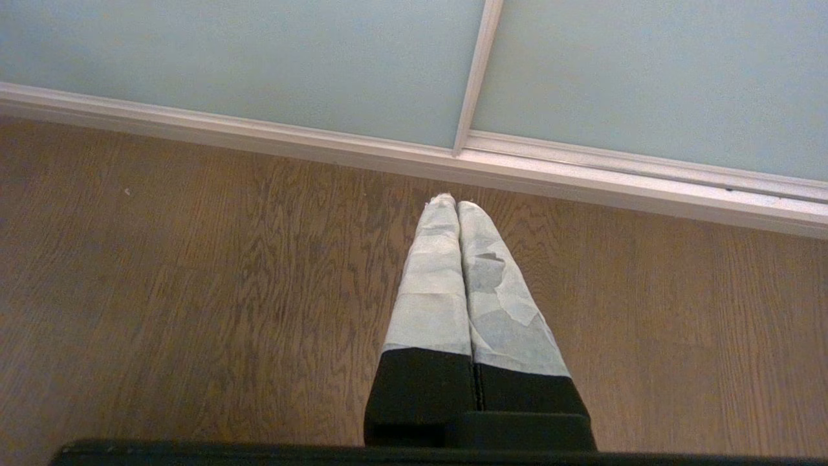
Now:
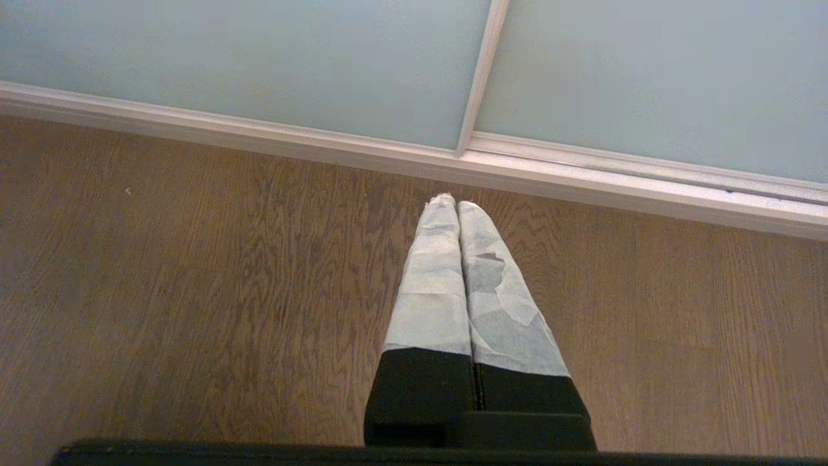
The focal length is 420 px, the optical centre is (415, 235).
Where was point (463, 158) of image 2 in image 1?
[461, 157]
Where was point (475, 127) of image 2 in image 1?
[471, 126]
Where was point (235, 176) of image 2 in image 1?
[234, 176]
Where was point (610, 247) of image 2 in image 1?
[610, 246]
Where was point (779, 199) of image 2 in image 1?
[779, 198]
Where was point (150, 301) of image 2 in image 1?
[149, 301]
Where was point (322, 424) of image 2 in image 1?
[321, 424]
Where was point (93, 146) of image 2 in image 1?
[92, 146]
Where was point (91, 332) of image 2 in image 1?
[91, 333]
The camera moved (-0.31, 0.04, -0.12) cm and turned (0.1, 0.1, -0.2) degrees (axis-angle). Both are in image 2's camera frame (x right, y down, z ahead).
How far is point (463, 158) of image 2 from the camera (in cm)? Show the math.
Match in image 1: (461, 157)
Lens distortion: small
Without the rotation = (461, 157) rotated by (-0.1, -0.1, 0.2) degrees = (461, 158)
Parallax in x = 461 - 463 = -2 px, too small to triangulate
Depth: about 68.2 cm
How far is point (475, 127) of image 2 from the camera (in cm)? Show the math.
Match in image 1: (471, 126)
Lens distortion: small
Without the rotation = (471, 126) rotated by (-0.1, -0.1, 0.2) degrees = (471, 127)
Parallax in x = 471 - 475 = -4 px, too small to triangulate
Depth: about 63.0 cm
